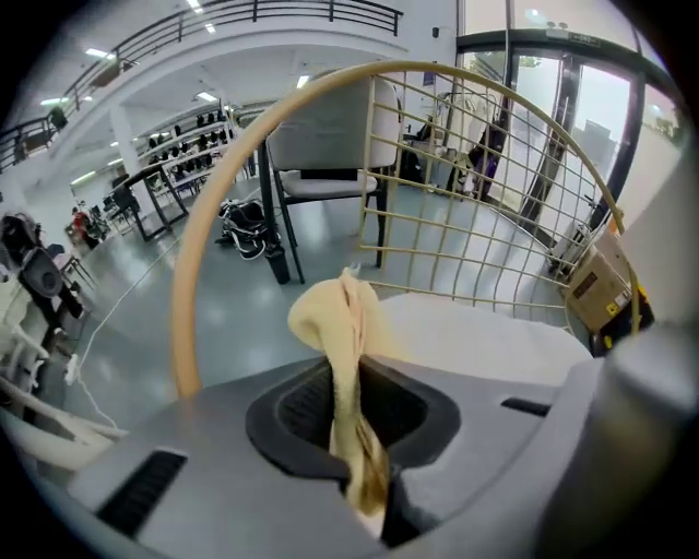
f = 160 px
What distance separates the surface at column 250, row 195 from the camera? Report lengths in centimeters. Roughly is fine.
about 177 cm
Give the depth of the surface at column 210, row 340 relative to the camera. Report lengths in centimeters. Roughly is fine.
about 57 cm
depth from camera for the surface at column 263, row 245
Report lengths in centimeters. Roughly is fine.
about 98 cm
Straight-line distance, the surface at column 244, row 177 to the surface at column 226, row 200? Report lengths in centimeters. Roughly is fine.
about 147 cm
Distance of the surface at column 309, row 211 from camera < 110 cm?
no
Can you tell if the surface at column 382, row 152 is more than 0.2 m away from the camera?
yes
